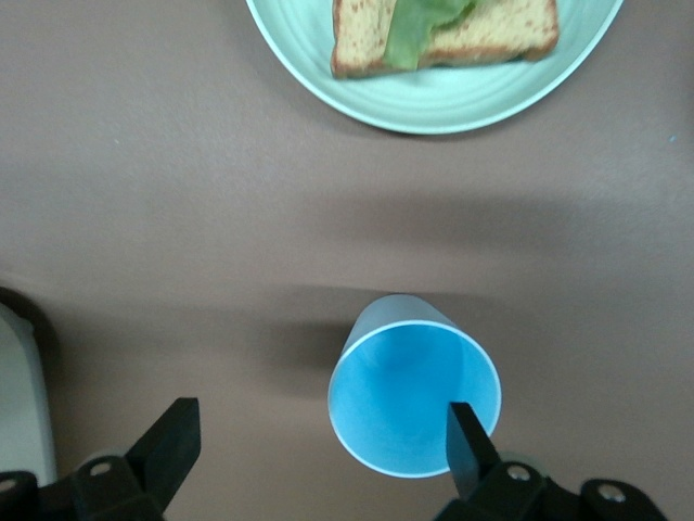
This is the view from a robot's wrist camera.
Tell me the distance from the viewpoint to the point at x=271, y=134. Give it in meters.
0.244
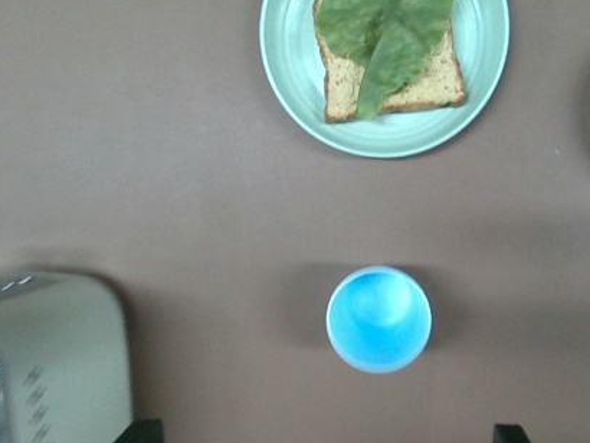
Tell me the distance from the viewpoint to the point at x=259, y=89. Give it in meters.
0.488
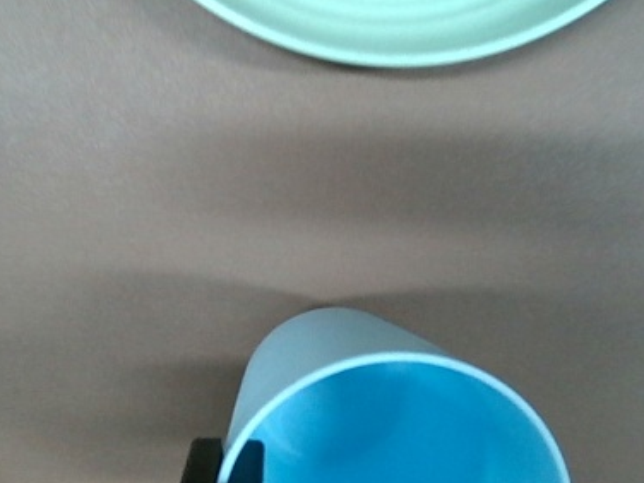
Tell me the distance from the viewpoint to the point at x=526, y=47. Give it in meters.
0.217
